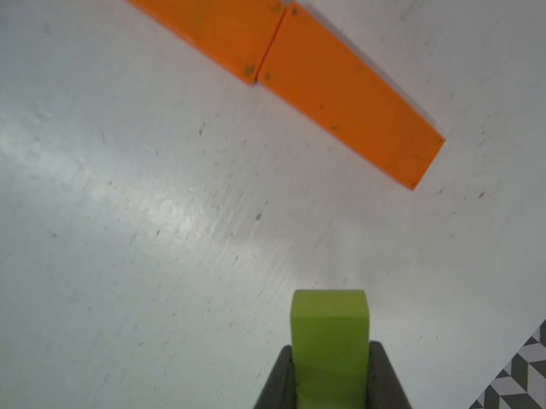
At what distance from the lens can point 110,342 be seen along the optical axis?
14.0cm

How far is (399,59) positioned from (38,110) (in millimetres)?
150

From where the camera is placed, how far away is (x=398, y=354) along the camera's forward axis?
19.0cm

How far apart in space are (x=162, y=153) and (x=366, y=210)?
0.107 meters

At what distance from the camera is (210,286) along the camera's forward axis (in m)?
0.140

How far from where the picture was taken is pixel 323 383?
2.99 inches

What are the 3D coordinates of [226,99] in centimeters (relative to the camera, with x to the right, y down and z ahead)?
(-1.9, -4.1, 11.2)

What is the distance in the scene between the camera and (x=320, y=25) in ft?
0.330

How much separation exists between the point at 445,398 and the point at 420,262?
0.576 feet

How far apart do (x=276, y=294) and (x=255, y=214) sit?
4.9 centimetres

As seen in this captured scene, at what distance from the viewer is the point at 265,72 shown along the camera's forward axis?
4.02 inches

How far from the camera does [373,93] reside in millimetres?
113

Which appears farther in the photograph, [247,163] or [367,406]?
[247,163]

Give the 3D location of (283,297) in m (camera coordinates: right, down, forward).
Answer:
(0.007, 0.052, 0.151)

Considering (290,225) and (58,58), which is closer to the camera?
(58,58)

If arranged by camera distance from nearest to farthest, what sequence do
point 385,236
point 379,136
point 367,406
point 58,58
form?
point 367,406, point 58,58, point 379,136, point 385,236

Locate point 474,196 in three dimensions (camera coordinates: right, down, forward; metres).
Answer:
(0.137, -0.005, 0.156)

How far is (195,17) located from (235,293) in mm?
118

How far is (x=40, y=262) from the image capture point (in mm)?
121

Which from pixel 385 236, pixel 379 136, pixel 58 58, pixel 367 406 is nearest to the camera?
pixel 367 406

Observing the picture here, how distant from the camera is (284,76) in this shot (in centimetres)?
10.4

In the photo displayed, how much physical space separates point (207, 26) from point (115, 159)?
0.061 m
